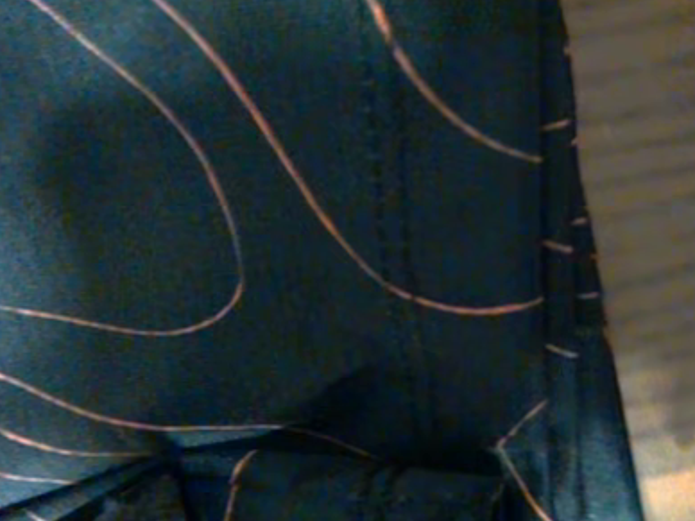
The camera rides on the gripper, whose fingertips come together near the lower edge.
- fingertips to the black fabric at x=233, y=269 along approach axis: 8 millimetres.
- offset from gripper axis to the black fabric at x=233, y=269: Left: 30 millimetres, up: 39 millimetres.
